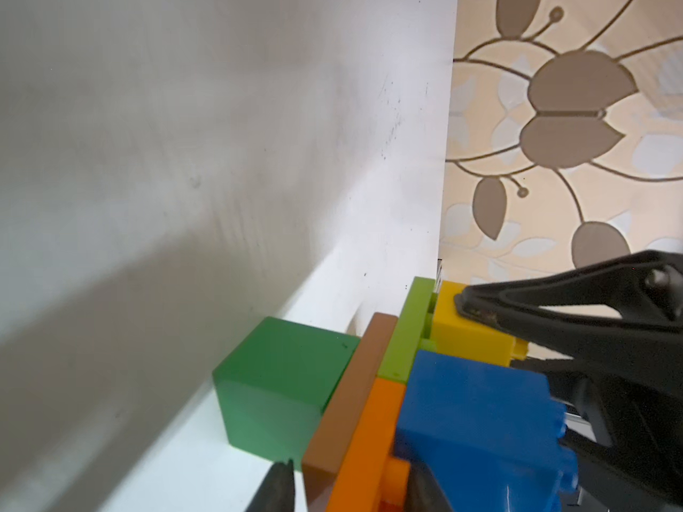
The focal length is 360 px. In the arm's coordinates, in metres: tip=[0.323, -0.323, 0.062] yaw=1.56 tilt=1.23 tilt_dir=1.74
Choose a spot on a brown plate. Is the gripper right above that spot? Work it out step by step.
Brown plate: at (348, 393)
Spot straight below the gripper: (204, 436)
Gap right in the image ≈ 0.012 m
Gap up in the image ≈ 0.017 m
Image right, in the arm's axes = (cos(yaw), sin(yaw)) = (cos(1.56), sin(1.56)) = (0.011, 1.000)
Image up, in the arm's axes = (-sin(yaw), cos(yaw)) = (-1.000, 0.011)
Move = gap right · image right + gap up · image up = 0.012 · (0.011, 1.000) + 0.017 · (-1.000, 0.011) = (-0.017, 0.012) m
New position = tip + move = (0.323, -0.323) + (-0.017, 0.012) = (0.306, -0.311) m
Distance to move = √((-0.017)² + 0.012²) = 0.021 m
Lined up (within 0.02 m)? 0.021 ≥ 0.02, so no
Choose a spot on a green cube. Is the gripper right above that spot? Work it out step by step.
Green cube: at (281, 382)
Spot straight below the gripper: (204, 436)
Gap right in the image ≈ 0.011 m
Gap up in the image ≈ 0.016 m
Image right, in the arm's axes = (cos(yaw), sin(yaw)) = (cos(1.56), sin(1.56)) = (0.011, 1.000)
Image up, in the arm's axes = (-sin(yaw), cos(yaw)) = (-1.000, 0.011)
Move = gap right · image right + gap up · image up = 0.011 · (0.011, 1.000) + 0.016 · (-1.000, 0.011) = (-0.016, 0.011) m
New position = tip + move = (0.323, -0.323) + (-0.016, 0.011) = (0.307, -0.312) m
Distance to move = √((-0.016)² + 0.011²) = 0.019 m
Lined up (within 0.02 m)? 0.019 < 0.02, so yes
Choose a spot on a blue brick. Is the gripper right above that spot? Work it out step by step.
Blue brick: at (476, 431)
Spot straight below the gripper: (204, 436)
Gap right in the image ≈ 0.010 m
Gap up in the image ≈ 0.015 m
Image right, in the arm's axes = (cos(yaw), sin(yaw)) = (cos(1.56), sin(1.56)) = (0.011, 1.000)
Image up, in the arm's axes = (-sin(yaw), cos(yaw)) = (-1.000, 0.011)
Move = gap right · image right + gap up · image up = 0.010 · (0.011, 1.000) + 0.015 · (-1.000, 0.011) = (-0.015, 0.010) m
New position = tip + move = (0.323, -0.323) + (-0.015, 0.010) = (0.308, -0.313) m
Distance to move = √((-0.015)² + 0.010²) = 0.018 m
Lined up (within 0.02 m)? 0.018 < 0.02, so yes
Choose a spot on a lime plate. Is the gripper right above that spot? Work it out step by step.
Lime plate: at (410, 331)
Spot straight below the gripper: (204, 436)
Gap right in the image ≈ 0.044 m
Gap up in the image ≈ 0.022 m
Image right, in the arm's axes = (cos(yaw), sin(yaw)) = (cos(1.56), sin(1.56)) = (0.011, 1.000)
Image up, in the arm's axes = (-sin(yaw), cos(yaw)) = (-1.000, 0.011)
Move = gap right · image right + gap up · image up = 0.044 · (0.011, 1.000) + 0.022 · (-1.000, 0.011) = (-0.022, 0.044) m
New position = tip + move = (0.323, -0.323) + (-0.022, 0.044) = (0.301, -0.279) m
Distance to move = √((-0.022)² + 0.044²) = 0.049 m
Lined up (within 0.02 m)? 0.049 ≥ 0.02, so no
